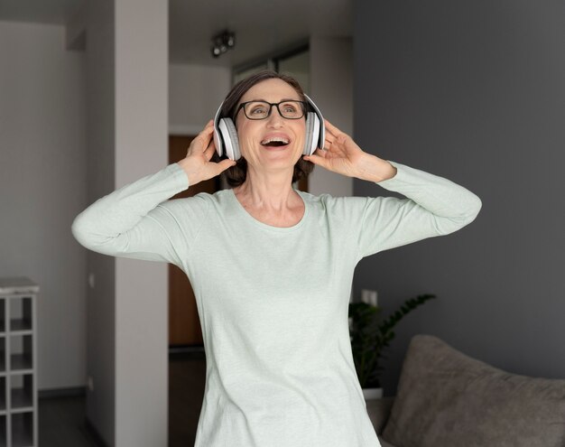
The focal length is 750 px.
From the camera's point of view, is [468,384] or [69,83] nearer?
[468,384]

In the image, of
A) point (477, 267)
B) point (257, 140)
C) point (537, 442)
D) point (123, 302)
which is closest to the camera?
point (257, 140)

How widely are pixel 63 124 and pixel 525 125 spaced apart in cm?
403

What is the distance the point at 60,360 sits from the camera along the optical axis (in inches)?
236

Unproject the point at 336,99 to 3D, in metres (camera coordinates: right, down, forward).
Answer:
(0.44, -1.01, 6.10)

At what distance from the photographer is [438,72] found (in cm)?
358

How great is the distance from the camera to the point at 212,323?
1333 millimetres

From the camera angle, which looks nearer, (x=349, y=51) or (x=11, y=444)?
(x=11, y=444)

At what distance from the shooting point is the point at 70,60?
595cm

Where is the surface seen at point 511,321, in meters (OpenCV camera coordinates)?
(0.94, 0.40, 3.07)

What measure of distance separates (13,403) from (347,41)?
3757mm

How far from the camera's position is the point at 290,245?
139cm

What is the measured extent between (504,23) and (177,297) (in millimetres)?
5224

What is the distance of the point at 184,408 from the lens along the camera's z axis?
5492 mm

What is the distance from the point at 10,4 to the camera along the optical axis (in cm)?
520

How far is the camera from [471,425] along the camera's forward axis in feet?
8.83

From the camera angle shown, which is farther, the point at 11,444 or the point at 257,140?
the point at 11,444

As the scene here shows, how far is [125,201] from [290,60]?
533 centimetres

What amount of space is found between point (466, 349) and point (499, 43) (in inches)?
52.8

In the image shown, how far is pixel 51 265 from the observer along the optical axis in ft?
19.4

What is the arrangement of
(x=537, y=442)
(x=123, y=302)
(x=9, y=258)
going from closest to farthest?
(x=537, y=442), (x=123, y=302), (x=9, y=258)

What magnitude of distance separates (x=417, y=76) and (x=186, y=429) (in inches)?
108

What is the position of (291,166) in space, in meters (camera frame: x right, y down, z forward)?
(0.02, -0.11, 1.47)
